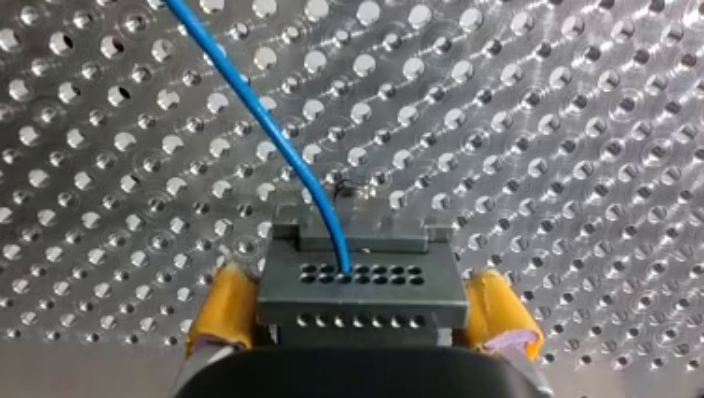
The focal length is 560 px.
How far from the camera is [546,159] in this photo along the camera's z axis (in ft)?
0.82

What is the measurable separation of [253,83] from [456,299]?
150mm

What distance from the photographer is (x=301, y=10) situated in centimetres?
22.0

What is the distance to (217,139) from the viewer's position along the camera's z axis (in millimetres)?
243

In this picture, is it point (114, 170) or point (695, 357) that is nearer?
point (114, 170)

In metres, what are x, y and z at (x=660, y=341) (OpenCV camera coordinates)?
(0.163, 0.075, 0.297)

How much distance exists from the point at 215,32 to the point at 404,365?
0.586ft

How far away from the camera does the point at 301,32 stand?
0.22 metres

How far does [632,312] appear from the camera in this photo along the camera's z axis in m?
0.29

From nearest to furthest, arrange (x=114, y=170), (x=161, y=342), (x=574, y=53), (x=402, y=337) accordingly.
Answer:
(x=402, y=337) → (x=574, y=53) → (x=114, y=170) → (x=161, y=342)

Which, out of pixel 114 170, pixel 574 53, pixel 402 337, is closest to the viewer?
pixel 402 337

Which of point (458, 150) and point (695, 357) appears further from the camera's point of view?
point (695, 357)

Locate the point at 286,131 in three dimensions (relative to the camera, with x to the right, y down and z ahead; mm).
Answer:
(-28, -29, 243)

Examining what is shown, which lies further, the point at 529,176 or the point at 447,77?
the point at 529,176

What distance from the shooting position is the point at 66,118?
239 mm

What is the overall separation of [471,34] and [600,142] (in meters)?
0.08

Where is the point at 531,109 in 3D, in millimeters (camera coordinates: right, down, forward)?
(76, -38, 239)

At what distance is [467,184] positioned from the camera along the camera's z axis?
0.26 metres

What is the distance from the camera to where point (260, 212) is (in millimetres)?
260

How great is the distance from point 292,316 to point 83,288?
205mm

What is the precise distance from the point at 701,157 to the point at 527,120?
0.266ft

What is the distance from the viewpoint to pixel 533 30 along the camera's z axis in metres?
0.22

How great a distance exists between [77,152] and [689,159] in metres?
0.27
